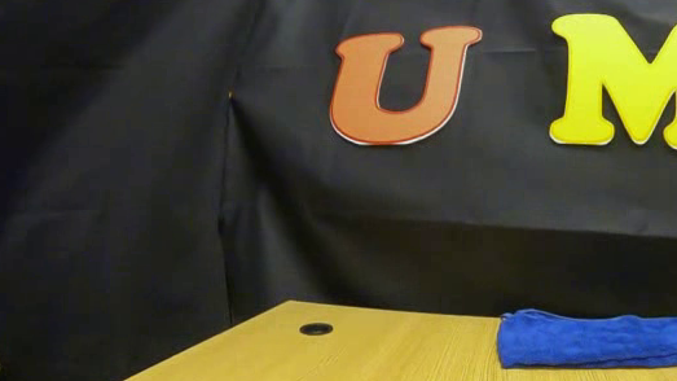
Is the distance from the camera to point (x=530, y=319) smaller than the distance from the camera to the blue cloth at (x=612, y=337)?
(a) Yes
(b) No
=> b
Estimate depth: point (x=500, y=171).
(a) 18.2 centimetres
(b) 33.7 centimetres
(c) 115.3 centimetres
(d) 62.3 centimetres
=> d
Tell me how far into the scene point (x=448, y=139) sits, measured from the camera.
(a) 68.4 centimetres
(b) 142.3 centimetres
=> a
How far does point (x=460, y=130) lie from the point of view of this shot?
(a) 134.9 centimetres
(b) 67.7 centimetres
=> b
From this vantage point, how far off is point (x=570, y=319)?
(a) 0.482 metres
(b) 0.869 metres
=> a
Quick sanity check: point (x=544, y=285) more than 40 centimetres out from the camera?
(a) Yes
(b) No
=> a
